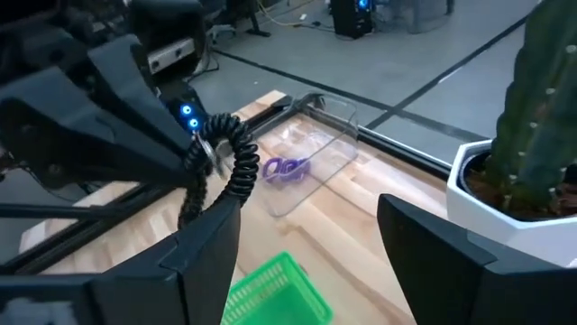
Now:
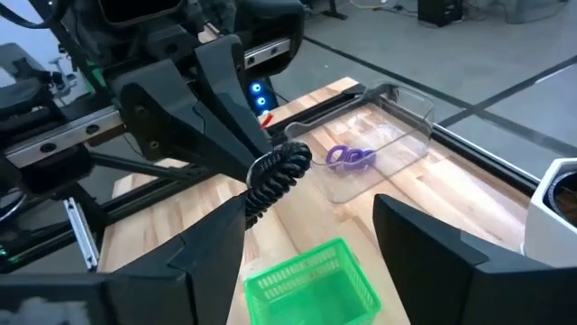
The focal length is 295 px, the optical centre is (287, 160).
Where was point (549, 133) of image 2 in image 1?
[455, 124]
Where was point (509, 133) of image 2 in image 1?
[425, 128]
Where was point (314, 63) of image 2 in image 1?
[243, 81]
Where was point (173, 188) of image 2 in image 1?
[98, 228]
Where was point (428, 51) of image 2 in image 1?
[348, 62]
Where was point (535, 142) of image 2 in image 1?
[446, 133]
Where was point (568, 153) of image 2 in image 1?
[473, 139]
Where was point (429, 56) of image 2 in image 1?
[349, 66]
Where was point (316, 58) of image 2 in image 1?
[245, 75]
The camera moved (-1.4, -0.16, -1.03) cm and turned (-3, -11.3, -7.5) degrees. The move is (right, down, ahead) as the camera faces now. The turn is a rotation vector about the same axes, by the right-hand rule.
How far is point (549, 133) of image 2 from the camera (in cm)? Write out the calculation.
In image 1: (455, 124)
Lens distortion: small
Without the rotation = (455, 124) rotated by (3, 11.3, 7.5) degrees = (550, 132)
Disparity in x = 550 - 549 = 1 px, too small to triangulate
Depth by eye ≈ 166.3 cm
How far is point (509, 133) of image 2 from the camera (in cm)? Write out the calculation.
In image 1: (425, 128)
Lens distortion: small
Without the rotation = (425, 128) rotated by (3, 11.3, 7.5) degrees = (510, 132)
Disparity in x = 510 - 509 = 1 px, too small to triangulate
Depth by eye ≈ 175.2 cm
